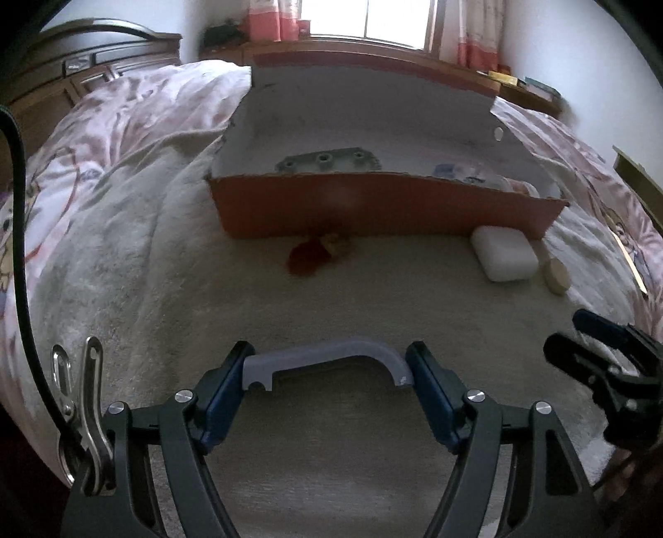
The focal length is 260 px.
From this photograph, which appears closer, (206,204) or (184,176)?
(206,204)

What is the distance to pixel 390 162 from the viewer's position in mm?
213

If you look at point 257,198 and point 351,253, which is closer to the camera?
point 257,198

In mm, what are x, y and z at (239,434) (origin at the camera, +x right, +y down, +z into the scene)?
(-43, 72, 96)

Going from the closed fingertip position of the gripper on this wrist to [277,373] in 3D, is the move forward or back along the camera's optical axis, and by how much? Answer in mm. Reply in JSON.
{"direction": "back", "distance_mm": 32}

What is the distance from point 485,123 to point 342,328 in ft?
1.00

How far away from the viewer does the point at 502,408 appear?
2.60 inches

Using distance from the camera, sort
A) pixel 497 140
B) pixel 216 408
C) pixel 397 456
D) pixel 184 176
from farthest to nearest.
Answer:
pixel 497 140 > pixel 184 176 > pixel 397 456 > pixel 216 408

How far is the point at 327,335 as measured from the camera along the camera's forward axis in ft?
0.41

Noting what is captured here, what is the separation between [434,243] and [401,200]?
0.149 feet

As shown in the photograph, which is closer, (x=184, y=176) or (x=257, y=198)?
(x=257, y=198)

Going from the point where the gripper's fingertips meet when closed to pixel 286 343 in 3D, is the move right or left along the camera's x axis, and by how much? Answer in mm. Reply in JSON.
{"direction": "left", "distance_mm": 22}

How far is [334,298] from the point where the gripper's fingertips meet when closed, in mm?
25

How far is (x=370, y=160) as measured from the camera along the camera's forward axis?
0.15 m

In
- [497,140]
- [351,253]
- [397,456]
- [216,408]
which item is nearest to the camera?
[216,408]

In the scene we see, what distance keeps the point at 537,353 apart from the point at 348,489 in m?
0.14

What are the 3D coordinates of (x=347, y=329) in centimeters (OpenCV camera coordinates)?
(0.8, 2.6, 12.8)

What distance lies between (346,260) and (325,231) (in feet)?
0.08

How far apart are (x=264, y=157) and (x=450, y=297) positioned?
0.19 meters

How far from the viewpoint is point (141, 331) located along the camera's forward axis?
11.0cm

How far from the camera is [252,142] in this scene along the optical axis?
0.21 meters

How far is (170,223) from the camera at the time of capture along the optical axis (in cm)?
15.3

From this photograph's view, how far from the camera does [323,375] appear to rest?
115 mm

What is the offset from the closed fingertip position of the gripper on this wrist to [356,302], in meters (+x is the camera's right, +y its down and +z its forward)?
(0.013, -0.022, 0.005)

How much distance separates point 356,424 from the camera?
103 millimetres

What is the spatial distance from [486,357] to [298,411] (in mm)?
107

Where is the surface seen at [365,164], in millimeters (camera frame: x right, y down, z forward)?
(21, -74, 152)
